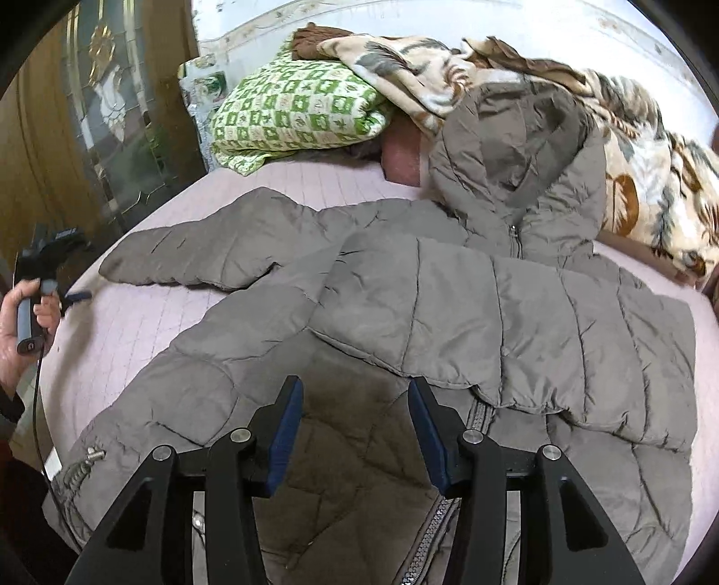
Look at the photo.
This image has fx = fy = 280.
Report the depth value at the large grey-brown quilted hooded jacket at (450, 306). (in mm) No need to be exact. Answer: about 197 mm
Is the pink bed at (135, 333) nearer the camera than the spot at (370, 516) is? Reply YES or NO. Answer: NO
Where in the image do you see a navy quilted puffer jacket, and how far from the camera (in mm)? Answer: This image doesn't seem to have a navy quilted puffer jacket in it.
Which one is deeper in the image, the spot at (428, 105) or the spot at (367, 461)? Answer: the spot at (428, 105)
